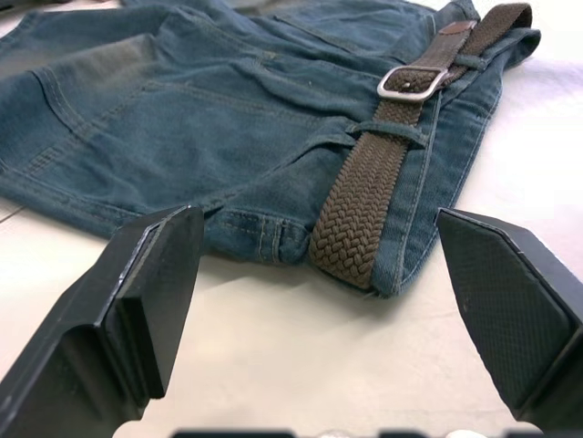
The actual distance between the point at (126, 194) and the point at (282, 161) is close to 9.9 cm.
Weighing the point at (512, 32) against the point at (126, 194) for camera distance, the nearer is the point at (126, 194).
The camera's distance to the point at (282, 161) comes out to 22.9 cm.
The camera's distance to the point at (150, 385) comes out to 6.8 cm.
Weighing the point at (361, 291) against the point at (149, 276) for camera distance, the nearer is the point at (149, 276).
